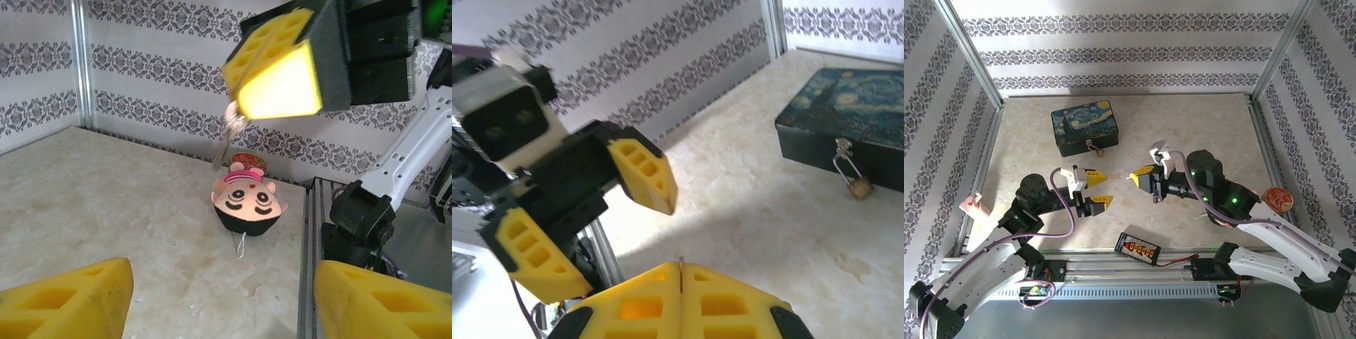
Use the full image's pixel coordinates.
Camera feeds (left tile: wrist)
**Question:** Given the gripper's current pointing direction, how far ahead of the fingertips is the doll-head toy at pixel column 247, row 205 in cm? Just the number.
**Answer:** 33.7

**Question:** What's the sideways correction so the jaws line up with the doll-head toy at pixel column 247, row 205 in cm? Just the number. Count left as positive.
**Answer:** -4.2

